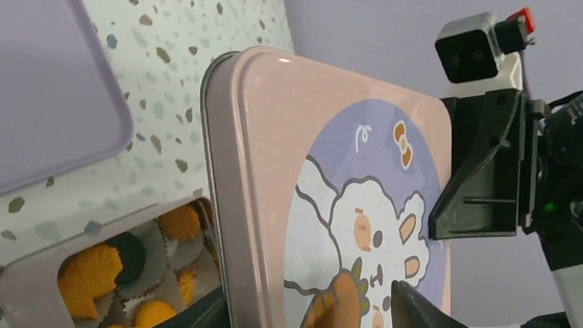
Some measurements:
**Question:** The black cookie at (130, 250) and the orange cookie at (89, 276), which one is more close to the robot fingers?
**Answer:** the orange cookie

